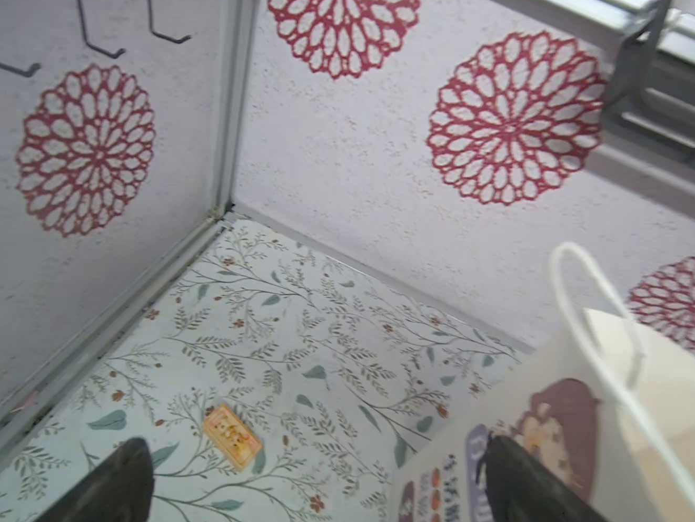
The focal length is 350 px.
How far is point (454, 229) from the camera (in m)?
0.567
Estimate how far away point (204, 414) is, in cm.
37.8
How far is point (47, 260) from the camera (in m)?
0.359
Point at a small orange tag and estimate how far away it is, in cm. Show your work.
Position in the image: (225, 428)
Endpoints: (210, 413), (251, 460)
Size in the image = √((251 − 210)² + (460 − 413)²) = 62 px
Actual size ≈ 6.0 cm
Depth = focal length × actual size ÷ size in the image = 350 × 6.0 ÷ 62 = 33.9 cm
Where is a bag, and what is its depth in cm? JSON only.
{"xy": [555, 405], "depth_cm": 21.8}
